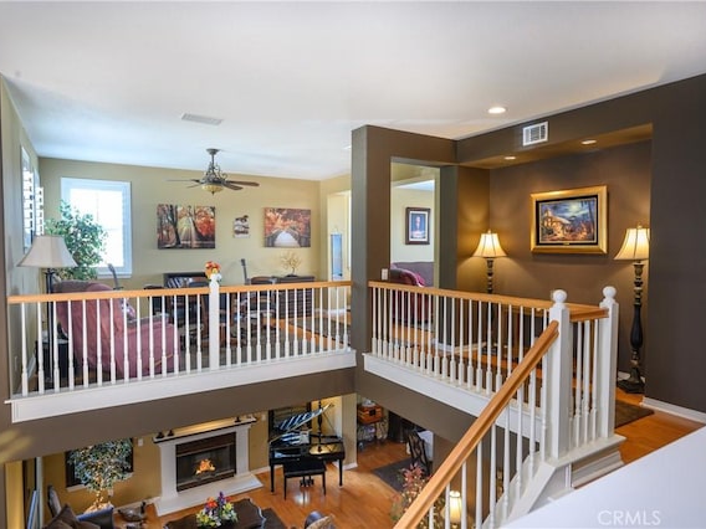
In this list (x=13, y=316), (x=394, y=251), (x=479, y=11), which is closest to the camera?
(x=479, y=11)

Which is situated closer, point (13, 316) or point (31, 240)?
point (13, 316)

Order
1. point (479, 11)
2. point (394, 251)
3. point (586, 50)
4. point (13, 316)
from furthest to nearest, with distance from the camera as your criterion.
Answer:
point (394, 251)
point (13, 316)
point (586, 50)
point (479, 11)

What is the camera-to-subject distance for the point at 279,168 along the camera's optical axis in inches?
292

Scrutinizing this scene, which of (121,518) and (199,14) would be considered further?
(121,518)

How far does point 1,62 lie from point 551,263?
5357 mm

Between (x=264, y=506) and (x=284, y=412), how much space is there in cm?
206

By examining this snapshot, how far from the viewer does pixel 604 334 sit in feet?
8.53

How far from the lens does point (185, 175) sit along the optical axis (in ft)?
24.9

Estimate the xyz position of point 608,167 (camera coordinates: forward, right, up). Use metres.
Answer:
(4.45, 2.66, 1.01)

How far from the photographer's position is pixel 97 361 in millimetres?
3772

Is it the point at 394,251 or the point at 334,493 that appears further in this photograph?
the point at 394,251

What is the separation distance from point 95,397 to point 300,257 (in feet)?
17.3

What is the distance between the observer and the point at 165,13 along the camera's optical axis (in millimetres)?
2407

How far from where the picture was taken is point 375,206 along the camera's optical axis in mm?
4707

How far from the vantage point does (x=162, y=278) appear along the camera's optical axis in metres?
7.33

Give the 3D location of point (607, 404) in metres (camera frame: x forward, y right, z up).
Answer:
(2.62, 1.56, -0.86)

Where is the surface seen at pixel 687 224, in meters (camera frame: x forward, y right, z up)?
(3.37, 2.65, 0.32)

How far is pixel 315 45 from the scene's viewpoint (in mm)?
2786

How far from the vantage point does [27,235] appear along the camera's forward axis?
178 inches

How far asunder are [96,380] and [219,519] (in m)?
3.67

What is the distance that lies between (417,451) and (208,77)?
774 cm

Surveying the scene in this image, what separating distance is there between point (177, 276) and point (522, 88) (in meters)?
6.05
